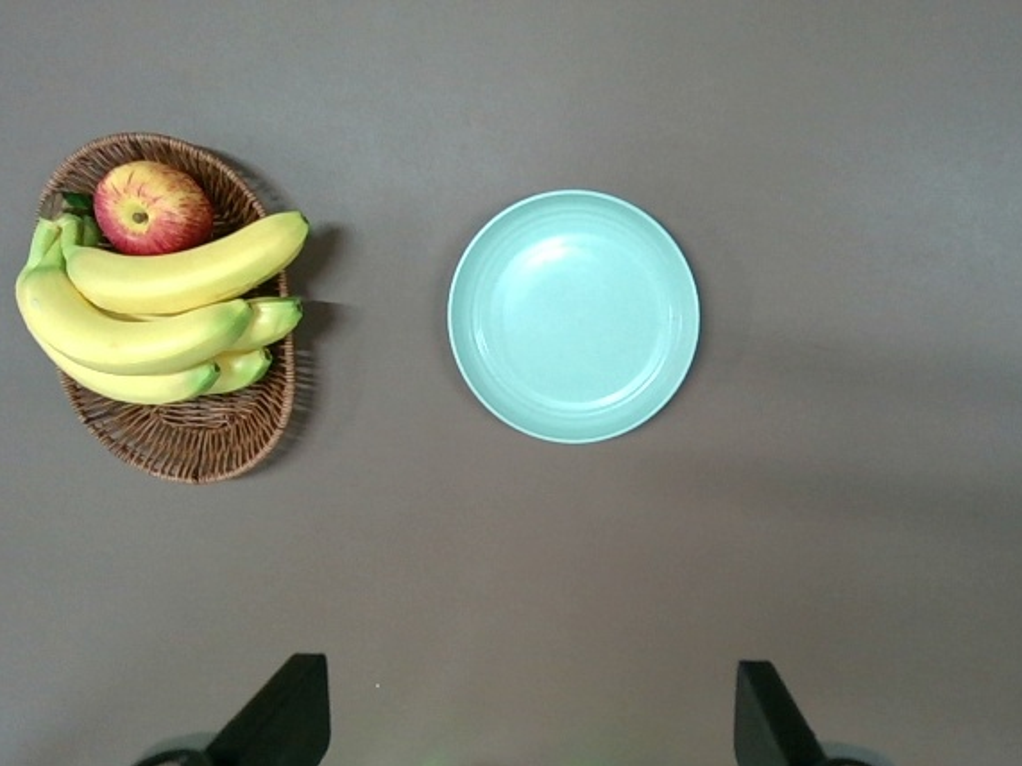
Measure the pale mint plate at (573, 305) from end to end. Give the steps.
Actual size ≈ 19.8 cm
Endpoints: (573, 190), (573, 442)
Apparent size = 442 - 190 = 252 px
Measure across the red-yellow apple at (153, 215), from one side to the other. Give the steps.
Actual size ≈ 6.5 cm
Endpoints: (153, 161), (153, 253)
Apparent size = 253 - 161 = 92 px
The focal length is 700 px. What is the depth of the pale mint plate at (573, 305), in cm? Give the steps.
Depth = focal length · actual size / apparent size = 700 · 19.8 / 252 = 55.0 cm
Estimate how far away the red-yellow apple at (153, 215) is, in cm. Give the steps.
Depth = focal length · actual size / apparent size = 700 · 6.5 / 92 = 49.5 cm
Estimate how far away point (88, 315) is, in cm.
49.4
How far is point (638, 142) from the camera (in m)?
0.530
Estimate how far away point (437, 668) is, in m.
0.670
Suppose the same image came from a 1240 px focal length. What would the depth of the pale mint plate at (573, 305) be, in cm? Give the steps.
Depth = focal length · actual size / apparent size = 1240 · 19.8 / 252 = 97.4 cm
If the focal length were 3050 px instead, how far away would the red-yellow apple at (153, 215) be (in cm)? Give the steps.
Depth = focal length · actual size / apparent size = 3050 · 6.5 / 92 = 215.5 cm
